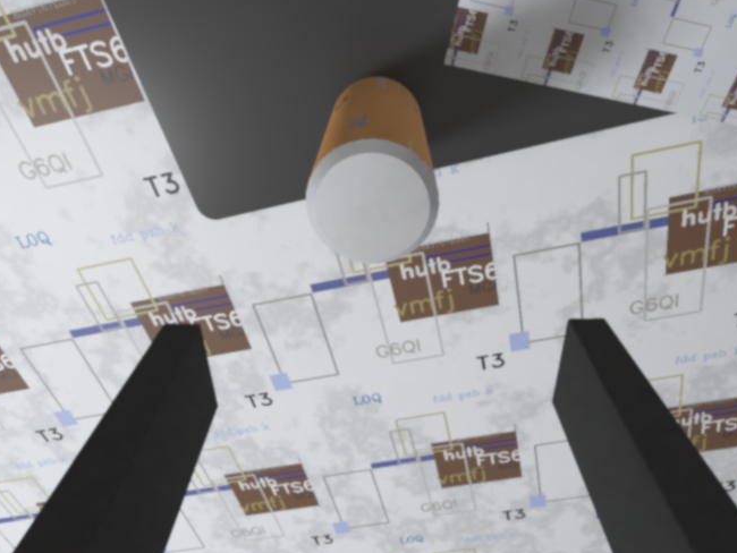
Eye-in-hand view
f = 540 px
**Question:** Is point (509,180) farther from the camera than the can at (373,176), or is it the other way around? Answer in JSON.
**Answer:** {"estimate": "point (509,180)"}

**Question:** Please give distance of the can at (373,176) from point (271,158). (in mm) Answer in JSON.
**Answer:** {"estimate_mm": 154}

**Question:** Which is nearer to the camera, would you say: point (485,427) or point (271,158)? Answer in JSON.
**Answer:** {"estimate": "point (271,158)"}

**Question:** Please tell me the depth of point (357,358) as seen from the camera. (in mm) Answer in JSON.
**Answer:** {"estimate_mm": 423}

